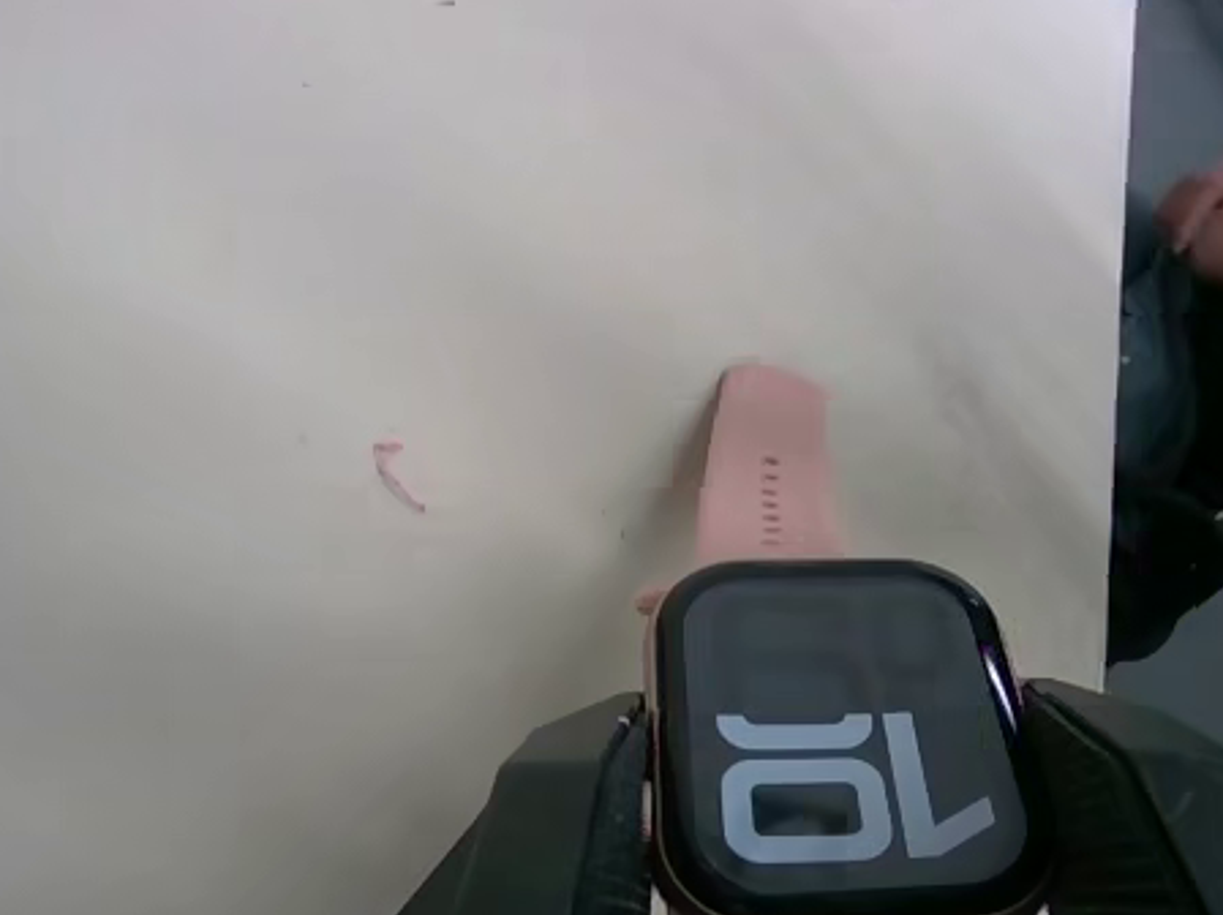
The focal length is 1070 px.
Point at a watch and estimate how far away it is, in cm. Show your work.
Pixel: (848, 821)
Opposite edges: (651, 824), (1043, 812)
Span in pixels = √((1043 − 651)² + (824 − 812)²) = 392 px
Actual span ≈ 3.3 cm
Distance = focal length × actual span ÷ span in pixels = 1070 × 3.3 ÷ 392 = 9.0 cm
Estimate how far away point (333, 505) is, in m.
0.136
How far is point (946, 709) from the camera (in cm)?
9.5
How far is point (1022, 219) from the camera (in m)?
0.289
